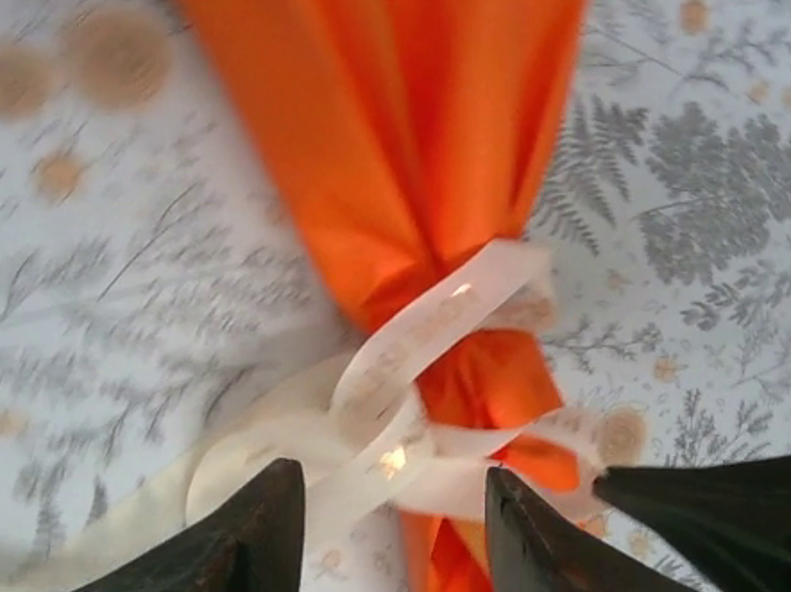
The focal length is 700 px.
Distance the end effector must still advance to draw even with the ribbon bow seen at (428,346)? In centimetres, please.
Roughly 12 cm ahead of the tips.
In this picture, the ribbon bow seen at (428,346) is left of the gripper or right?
Looks like right.
